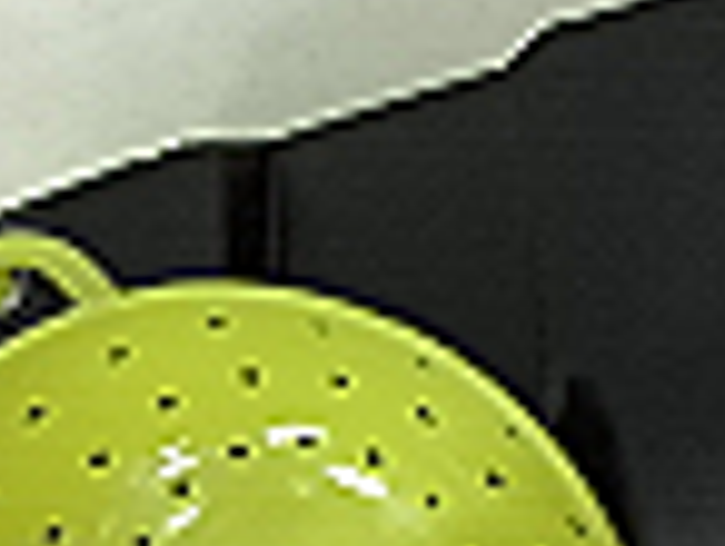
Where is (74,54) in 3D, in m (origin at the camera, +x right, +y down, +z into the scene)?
(-0.302, -0.233, 1.036)

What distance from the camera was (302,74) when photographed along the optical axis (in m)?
0.899

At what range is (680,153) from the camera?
42.2 centimetres

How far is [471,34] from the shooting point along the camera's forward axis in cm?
82.3

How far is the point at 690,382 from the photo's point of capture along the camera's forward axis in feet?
1.290

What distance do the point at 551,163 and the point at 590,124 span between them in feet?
0.093

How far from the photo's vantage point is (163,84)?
975 millimetres

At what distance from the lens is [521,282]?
477mm

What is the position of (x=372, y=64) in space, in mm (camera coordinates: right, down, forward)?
(12, -197, 866)

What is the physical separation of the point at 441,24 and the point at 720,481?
0.569 metres

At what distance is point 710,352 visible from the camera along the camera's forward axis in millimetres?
393

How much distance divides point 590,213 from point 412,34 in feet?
1.516

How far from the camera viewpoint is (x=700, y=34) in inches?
16.98

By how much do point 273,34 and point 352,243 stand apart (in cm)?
43.1

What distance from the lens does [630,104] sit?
44.0cm

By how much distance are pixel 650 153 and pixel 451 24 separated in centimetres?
44.2

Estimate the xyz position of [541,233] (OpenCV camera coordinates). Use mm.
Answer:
(90, -20, 445)

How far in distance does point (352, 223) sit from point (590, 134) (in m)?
0.173
